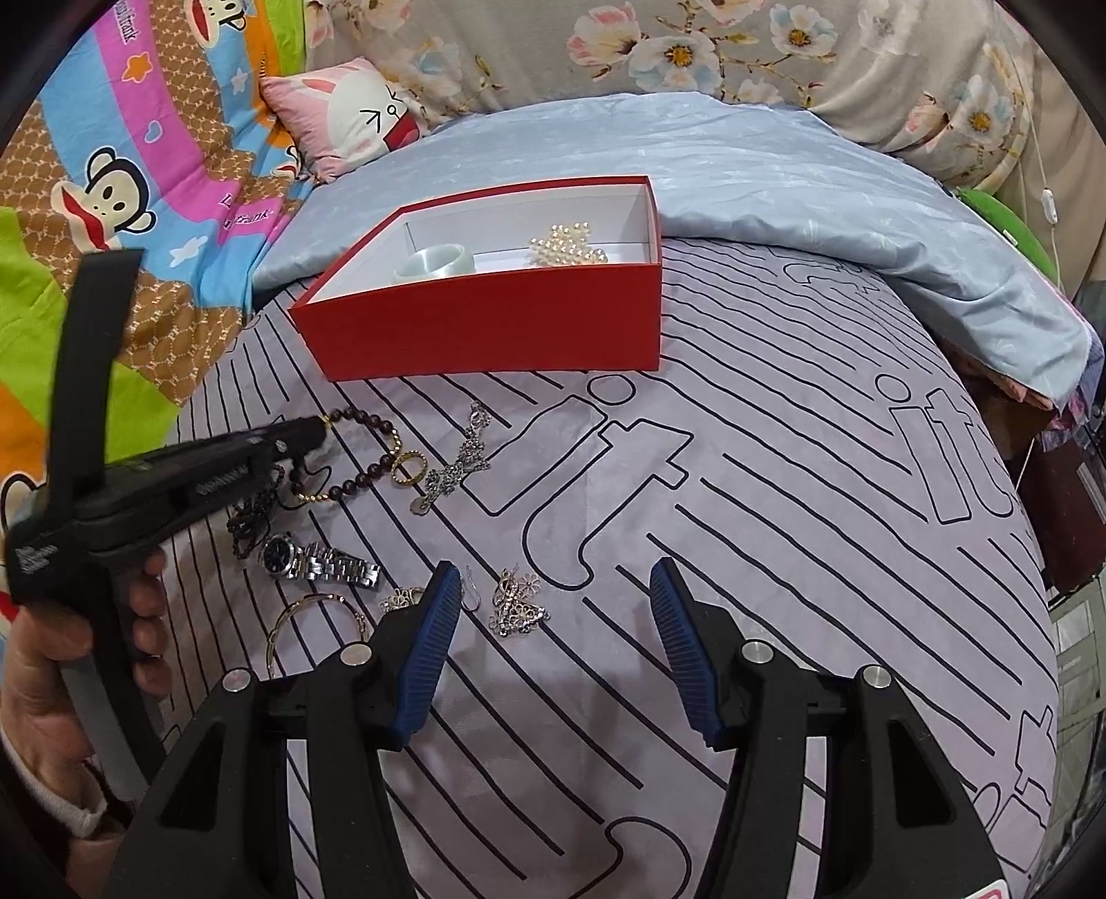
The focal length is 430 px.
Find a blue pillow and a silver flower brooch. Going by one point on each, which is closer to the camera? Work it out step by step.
Blue pillow: at (760, 160), depth ≈ 42.6 cm
Silver flower brooch: at (515, 606), depth ≈ 16.3 cm
Depths: 16.3 < 42.6
Answer: silver flower brooch
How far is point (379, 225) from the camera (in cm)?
30.6
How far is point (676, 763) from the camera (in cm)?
11.8
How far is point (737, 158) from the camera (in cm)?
42.7
